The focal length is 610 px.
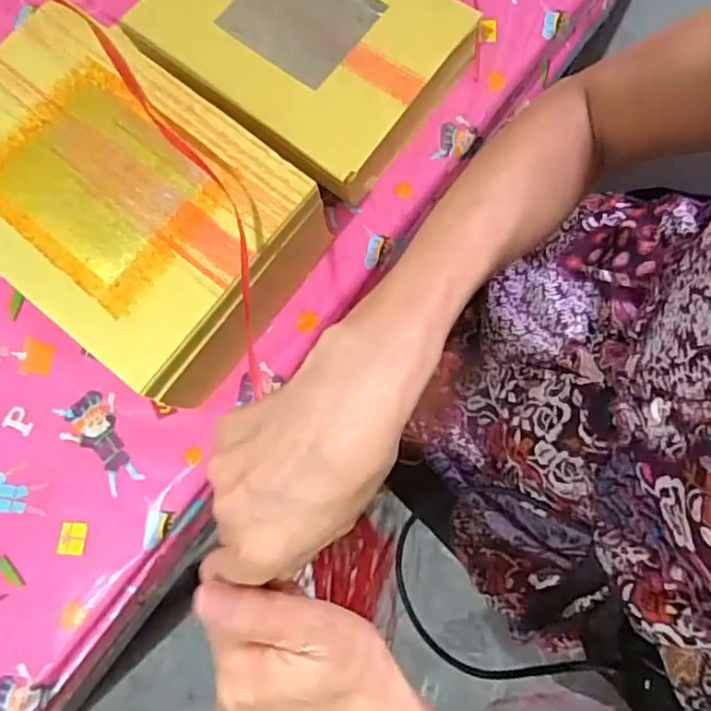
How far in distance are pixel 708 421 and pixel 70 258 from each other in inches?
13.97

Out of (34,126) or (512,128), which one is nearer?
(512,128)

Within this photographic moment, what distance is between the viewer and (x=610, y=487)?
0.409 meters

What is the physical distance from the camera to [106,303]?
365 millimetres

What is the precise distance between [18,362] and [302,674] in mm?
318

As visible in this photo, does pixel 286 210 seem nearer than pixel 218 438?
No

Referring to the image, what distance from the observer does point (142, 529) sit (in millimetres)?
442

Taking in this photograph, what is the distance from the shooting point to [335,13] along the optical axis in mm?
452

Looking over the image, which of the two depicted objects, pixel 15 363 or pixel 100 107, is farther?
pixel 15 363

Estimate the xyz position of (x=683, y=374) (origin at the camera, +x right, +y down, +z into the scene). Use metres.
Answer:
(0.165, 0.008, 0.307)

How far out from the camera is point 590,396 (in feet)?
1.470

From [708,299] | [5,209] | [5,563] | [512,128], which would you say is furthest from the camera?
[5,563]

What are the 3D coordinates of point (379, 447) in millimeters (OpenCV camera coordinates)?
(10, 37, 264)

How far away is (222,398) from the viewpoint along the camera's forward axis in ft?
1.500

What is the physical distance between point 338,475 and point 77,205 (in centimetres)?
24.5

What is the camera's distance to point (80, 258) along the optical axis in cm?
37.0

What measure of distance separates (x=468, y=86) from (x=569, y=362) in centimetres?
23.5

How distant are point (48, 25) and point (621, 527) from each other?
0.497 m

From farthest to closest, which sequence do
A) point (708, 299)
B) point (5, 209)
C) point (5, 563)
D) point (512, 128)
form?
point (5, 563), point (5, 209), point (512, 128), point (708, 299)

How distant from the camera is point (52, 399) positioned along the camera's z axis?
1.523ft

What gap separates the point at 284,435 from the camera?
0.268m

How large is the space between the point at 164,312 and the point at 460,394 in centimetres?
32.9

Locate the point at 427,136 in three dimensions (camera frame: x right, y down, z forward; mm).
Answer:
(58, -177, 475)
